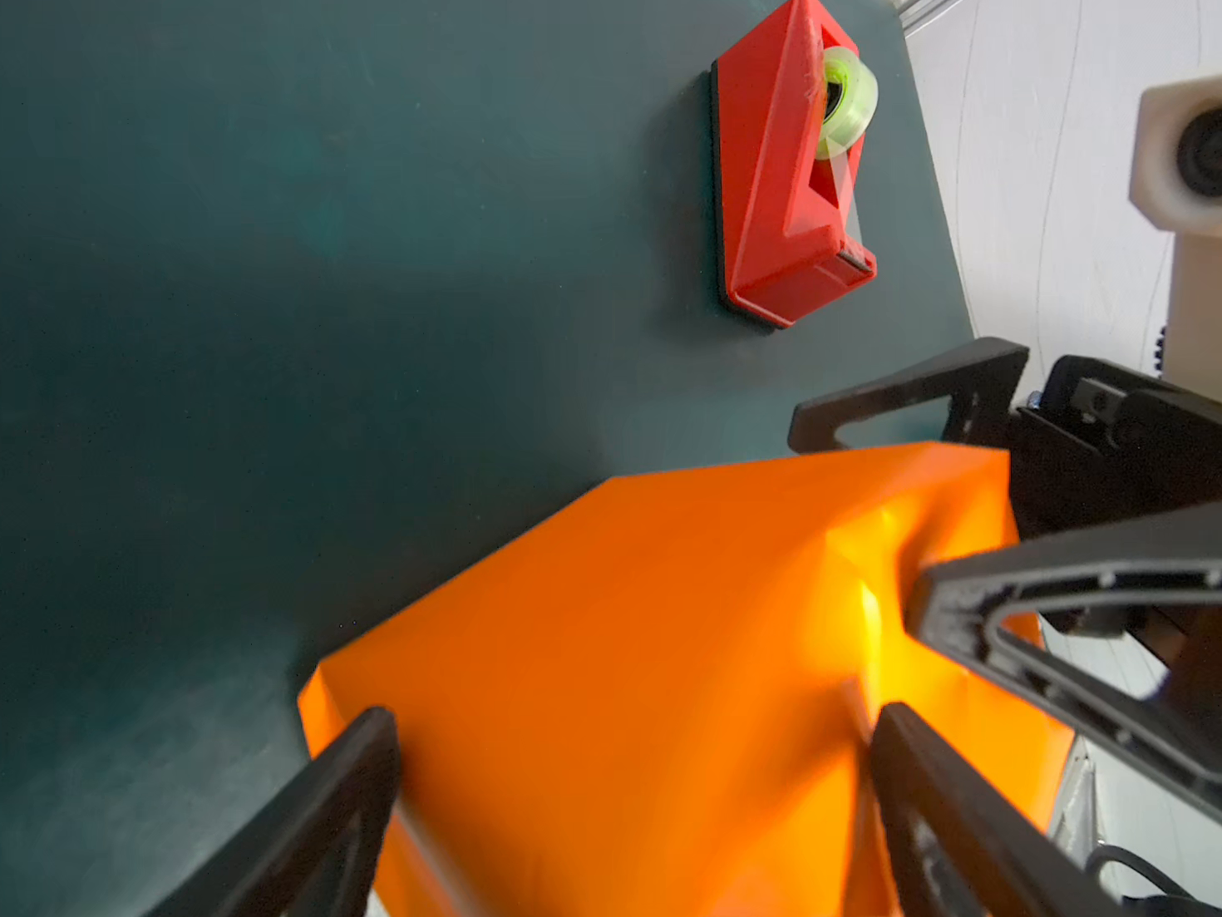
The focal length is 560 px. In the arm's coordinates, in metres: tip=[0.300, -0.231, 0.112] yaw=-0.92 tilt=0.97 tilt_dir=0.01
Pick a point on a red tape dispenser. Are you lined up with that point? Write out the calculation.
Red tape dispenser: pixel (792, 81)
Going straight down, the gripper lands at: (622, 750)
Gap right in the picture ≈ 0.157 m
Gap up in the picture ≈ 0.264 m
Picture right, in the arm's axes = (cos(yaw), sin(yaw)) = (cos(-0.92), sin(-0.92)) = (0.606, -0.796)
Picture up, in the arm's axes = (-sin(yaw), cos(yaw)) = (0.796, 0.606)
Move = gap right · picture right + gap up · picture up = 0.157 · (0.606, -0.796) + 0.264 · (0.796, 0.606) = (0.305, 0.035) m
Target = tip + move = (0.300, -0.231) + (0.305, 0.035) = (0.605, -0.196) m
Length of the move = √(0.305² + 0.035²) = 0.307 m
Lined up (within 0.02 m)? 0.307 ≥ 0.02, so no
